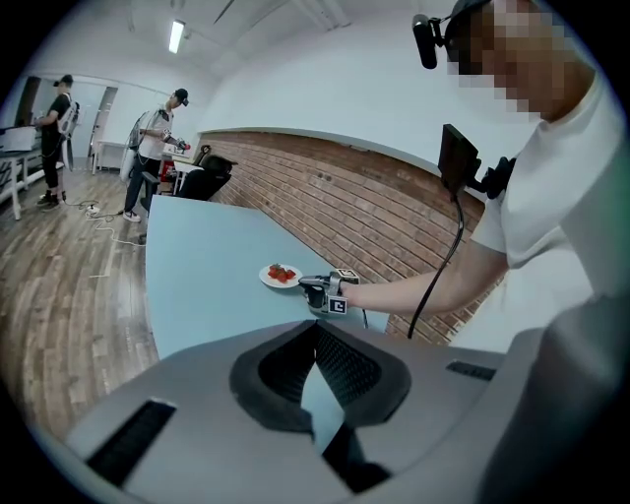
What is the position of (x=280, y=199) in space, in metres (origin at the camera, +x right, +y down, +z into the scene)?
(-0.270, -0.387, 1.083)

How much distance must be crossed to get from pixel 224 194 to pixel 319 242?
148.9cm

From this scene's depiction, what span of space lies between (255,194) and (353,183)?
0.91 meters

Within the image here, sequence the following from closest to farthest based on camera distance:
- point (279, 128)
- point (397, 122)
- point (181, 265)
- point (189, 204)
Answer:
point (181, 265) → point (397, 122) → point (189, 204) → point (279, 128)

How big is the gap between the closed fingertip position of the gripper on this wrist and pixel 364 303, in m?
0.31

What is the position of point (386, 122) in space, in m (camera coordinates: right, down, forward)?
(0.329, -0.595, 0.527)

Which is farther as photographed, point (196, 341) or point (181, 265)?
point (181, 265)

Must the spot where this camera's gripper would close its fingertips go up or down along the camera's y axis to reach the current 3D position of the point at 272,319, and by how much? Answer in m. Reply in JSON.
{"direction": "down", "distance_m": 0.132}

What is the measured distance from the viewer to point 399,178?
0.64 meters

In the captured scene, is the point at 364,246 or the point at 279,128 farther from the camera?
the point at 279,128

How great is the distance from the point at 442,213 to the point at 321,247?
0.67 metres

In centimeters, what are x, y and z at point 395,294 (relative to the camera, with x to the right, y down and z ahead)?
(20.4, 11.5, 34.5)

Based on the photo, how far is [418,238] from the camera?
2.019 feet

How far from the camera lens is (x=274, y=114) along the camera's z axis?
0.92m

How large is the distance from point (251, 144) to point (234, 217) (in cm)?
104.9

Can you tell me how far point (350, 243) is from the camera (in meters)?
0.80

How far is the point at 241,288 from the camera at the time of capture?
0.41m

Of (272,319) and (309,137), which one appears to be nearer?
(272,319)

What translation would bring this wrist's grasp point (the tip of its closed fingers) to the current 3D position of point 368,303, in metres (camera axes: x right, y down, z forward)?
(0.135, 0.092, 0.266)

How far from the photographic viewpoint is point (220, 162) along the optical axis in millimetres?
927

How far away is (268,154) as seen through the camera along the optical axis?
1.16m

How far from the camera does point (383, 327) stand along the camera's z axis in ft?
1.78

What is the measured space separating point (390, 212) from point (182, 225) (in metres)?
0.95

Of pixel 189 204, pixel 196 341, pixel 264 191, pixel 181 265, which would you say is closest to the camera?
pixel 196 341

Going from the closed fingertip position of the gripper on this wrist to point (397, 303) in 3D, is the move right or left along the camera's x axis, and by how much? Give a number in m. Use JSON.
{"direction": "right", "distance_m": 0.199}

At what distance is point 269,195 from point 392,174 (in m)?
0.91

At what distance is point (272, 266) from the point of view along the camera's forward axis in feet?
1.74
